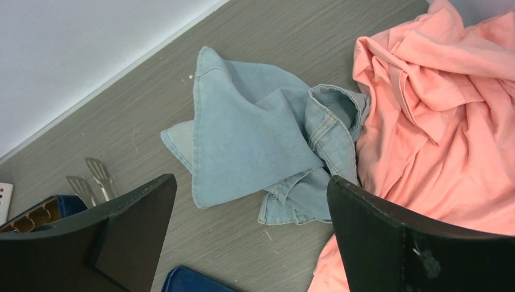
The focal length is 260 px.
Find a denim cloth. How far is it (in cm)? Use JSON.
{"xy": [255, 140], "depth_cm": 35.3}
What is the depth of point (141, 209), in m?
0.106
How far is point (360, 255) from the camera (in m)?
0.104
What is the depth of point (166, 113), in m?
0.515
